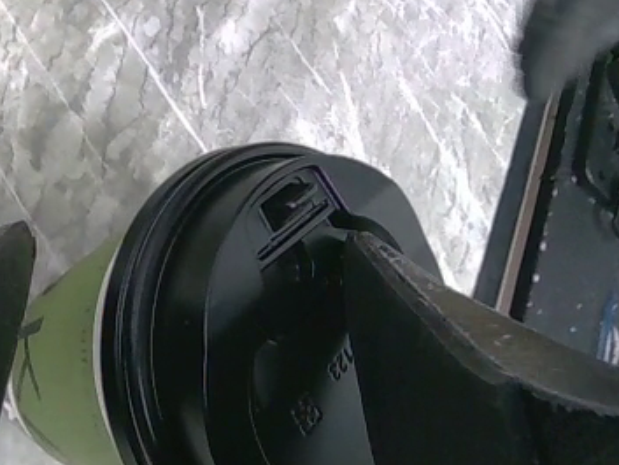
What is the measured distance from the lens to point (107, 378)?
0.12 meters

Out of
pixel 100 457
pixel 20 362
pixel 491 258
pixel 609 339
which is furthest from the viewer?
pixel 609 339

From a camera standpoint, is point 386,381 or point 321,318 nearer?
point 386,381

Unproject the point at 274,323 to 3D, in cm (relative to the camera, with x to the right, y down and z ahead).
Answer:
(-0.7, 1.7, 13.2)

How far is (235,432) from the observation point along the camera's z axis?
0.12 m

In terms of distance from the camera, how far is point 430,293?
0.11m

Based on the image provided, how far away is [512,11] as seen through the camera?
0.43m

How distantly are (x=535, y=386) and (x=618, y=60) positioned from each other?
1.468 feet

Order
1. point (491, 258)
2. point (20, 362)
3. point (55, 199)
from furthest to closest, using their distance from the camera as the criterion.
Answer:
point (491, 258), point (55, 199), point (20, 362)

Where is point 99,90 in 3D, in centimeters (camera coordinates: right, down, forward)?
(-8.1, -5.4, 25.3)

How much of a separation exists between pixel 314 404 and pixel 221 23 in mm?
205

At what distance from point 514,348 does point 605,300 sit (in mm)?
364

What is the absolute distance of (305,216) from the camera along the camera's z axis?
13.9 cm

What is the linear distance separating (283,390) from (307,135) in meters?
0.20

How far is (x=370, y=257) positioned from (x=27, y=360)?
0.346ft

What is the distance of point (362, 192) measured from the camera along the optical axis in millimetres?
151

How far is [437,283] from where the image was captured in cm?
11.6

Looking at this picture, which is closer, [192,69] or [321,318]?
[321,318]

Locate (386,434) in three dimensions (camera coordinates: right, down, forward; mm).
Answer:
(12, 33, 120)

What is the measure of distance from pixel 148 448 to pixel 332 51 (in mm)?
250

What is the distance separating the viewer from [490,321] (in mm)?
100

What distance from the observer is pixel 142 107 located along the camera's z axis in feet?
0.87
